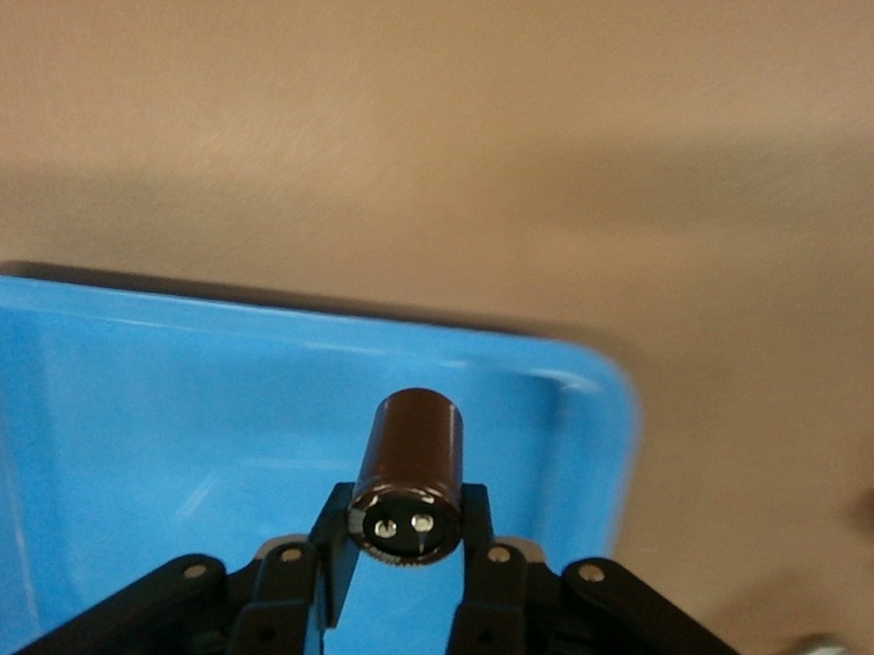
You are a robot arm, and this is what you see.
What would the capacitor at (404, 508) measure tip to tip (inches)? Reply in plain English.
It comes to about 2.1 inches.
What distance is the capacitor at (404, 508) from the camera at (inches)? Reply in plain English.
Approximately 5.3 inches.
Give your best guess for how wide the capacitor at (404, 508) is. I need it in inches. Reply in plain English.
Something like 1.1 inches.
What depth does the camera see the blue tray at (174, 426) at (inches)? Reply in plain English.
I'd estimate 10.2 inches.
